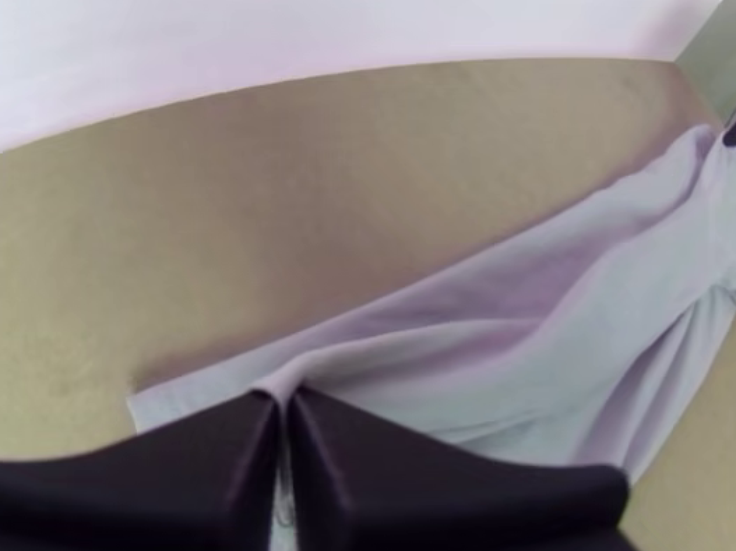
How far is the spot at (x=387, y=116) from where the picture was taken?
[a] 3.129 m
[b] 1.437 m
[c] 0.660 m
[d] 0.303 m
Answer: d
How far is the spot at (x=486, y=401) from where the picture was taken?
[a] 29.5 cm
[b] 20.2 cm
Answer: b
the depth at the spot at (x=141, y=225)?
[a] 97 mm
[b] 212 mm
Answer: b
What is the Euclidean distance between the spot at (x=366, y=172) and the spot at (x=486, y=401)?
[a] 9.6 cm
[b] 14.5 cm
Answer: b
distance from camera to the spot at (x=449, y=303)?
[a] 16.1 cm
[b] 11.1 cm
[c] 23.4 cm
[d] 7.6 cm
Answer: c
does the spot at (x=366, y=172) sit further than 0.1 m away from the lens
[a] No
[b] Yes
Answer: b
